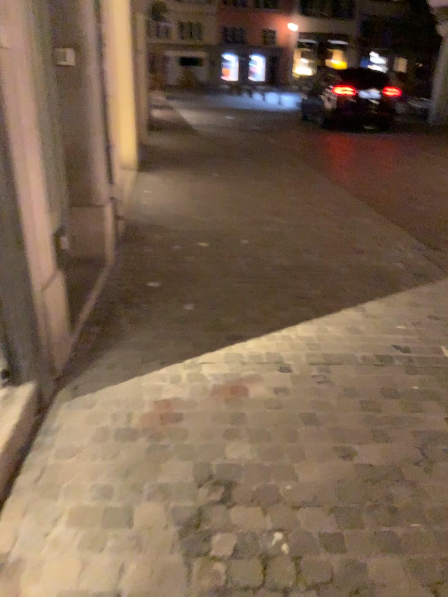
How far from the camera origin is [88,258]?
11.8ft

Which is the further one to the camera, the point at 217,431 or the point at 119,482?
the point at 217,431

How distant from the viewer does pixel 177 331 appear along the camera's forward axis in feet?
9.27

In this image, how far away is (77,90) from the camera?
3203mm

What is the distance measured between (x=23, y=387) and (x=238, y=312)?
4.65ft

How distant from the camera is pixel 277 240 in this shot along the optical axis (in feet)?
14.7

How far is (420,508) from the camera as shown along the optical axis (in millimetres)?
1712

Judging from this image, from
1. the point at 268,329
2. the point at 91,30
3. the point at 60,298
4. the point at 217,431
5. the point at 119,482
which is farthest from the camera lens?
the point at 91,30

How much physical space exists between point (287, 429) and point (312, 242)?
2.66m

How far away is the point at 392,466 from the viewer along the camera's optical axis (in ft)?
6.22

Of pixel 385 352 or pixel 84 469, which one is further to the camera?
pixel 385 352

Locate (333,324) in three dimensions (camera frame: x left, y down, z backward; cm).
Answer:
(-66, 19, -298)

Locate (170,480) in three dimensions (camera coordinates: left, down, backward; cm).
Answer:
(19, 67, -178)

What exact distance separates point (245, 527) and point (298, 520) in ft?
0.59

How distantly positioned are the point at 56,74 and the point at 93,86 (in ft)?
0.78

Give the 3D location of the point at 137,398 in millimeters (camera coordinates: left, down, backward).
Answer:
(380, 475, -2223)

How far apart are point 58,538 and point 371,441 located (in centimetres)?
122

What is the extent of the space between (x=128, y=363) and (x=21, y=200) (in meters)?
0.98

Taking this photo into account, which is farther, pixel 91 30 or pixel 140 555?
pixel 91 30

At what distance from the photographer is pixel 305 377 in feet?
7.97

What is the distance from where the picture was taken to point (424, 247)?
4.46 m

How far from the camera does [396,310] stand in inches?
126

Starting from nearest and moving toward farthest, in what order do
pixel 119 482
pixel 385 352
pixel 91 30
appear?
1. pixel 119 482
2. pixel 385 352
3. pixel 91 30
